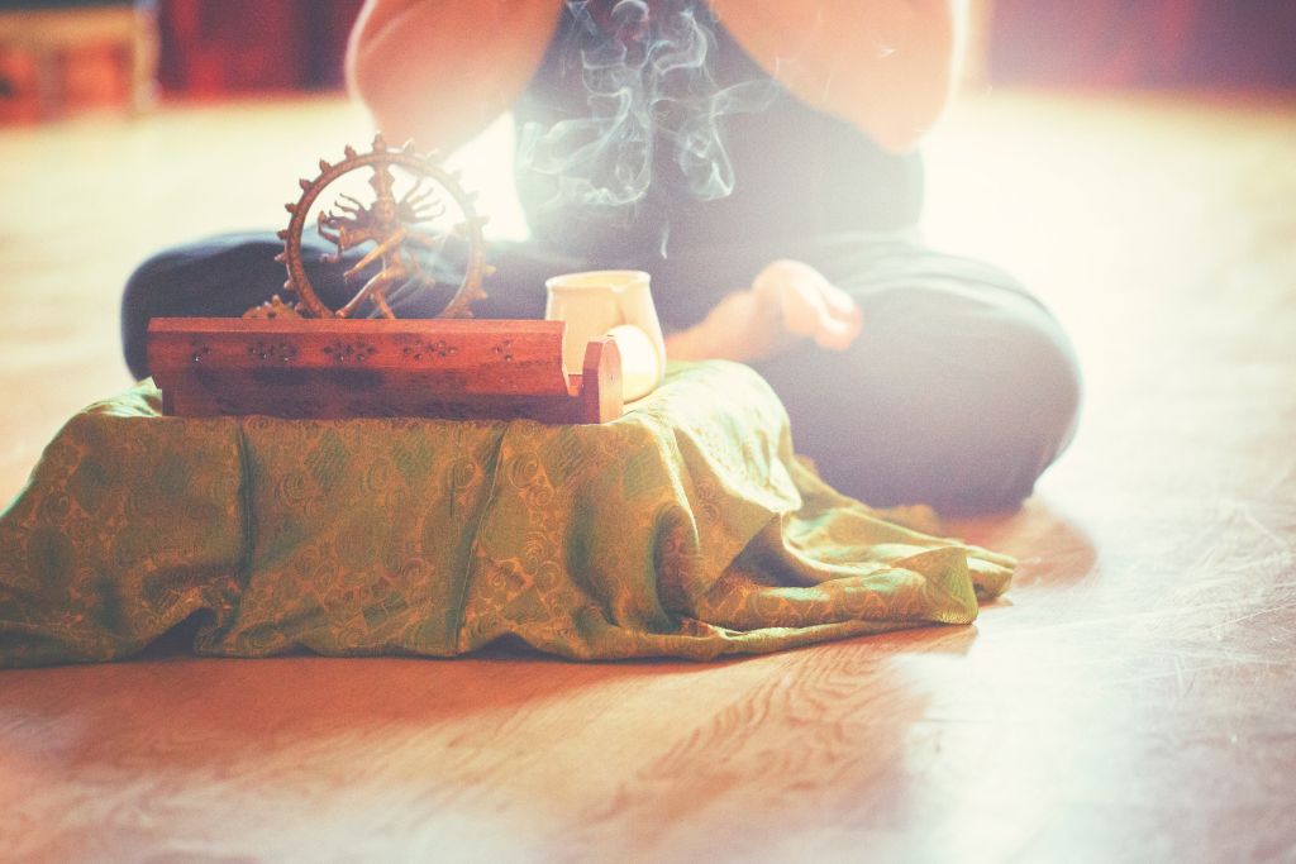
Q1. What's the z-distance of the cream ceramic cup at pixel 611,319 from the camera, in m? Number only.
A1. 1.52

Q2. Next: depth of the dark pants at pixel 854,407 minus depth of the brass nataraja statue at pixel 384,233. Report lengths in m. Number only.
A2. 0.25

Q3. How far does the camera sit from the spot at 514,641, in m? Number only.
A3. 1.47

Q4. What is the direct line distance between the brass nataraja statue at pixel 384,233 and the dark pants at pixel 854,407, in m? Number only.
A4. 0.43

